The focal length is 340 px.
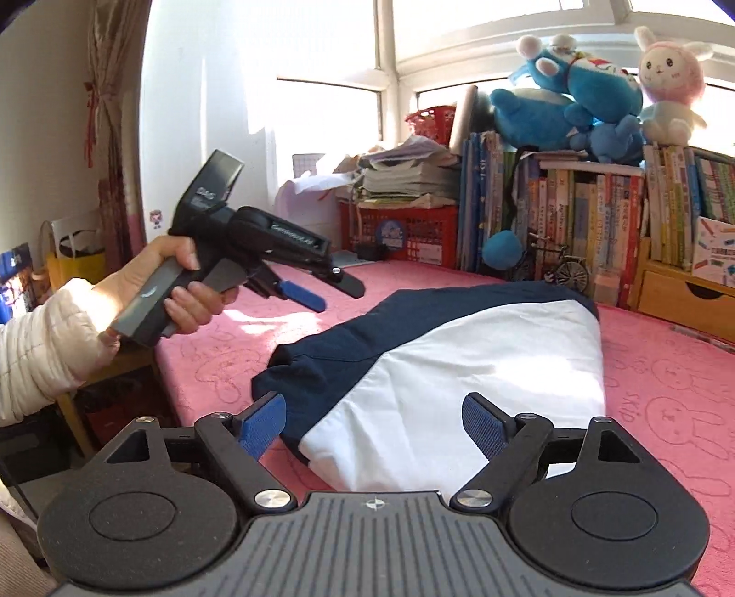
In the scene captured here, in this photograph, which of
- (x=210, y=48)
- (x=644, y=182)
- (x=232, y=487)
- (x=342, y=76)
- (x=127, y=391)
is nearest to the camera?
(x=232, y=487)

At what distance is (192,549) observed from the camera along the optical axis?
39 millimetres

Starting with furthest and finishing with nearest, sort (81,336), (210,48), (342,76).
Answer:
(342,76), (210,48), (81,336)

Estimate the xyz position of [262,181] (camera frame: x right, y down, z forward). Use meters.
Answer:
(-0.266, -0.320, 0.742)

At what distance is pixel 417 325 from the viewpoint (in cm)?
30.2

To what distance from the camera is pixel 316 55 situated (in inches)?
29.15

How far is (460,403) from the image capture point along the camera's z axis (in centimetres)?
20.8

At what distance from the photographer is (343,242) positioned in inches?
36.86

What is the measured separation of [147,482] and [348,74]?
1057 mm

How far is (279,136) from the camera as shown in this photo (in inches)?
29.91

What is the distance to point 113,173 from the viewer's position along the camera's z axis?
0.703m

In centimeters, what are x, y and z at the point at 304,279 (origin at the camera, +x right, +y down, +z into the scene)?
(-14.1, -7.3, 66.9)

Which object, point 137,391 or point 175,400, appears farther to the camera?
point 137,391

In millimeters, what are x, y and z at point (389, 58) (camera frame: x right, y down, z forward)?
(43, -811, 856)

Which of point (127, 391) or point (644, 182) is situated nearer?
point (644, 182)

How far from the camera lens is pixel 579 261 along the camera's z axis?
1.751 ft

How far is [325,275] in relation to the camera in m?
0.295

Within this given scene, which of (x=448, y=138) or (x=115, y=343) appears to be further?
(x=448, y=138)

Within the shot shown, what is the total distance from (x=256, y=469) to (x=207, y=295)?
234 mm

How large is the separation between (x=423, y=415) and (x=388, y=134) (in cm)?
98.2

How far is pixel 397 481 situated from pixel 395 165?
2.278 feet

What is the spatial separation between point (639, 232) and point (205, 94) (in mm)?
890

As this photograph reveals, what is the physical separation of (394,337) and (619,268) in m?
0.454
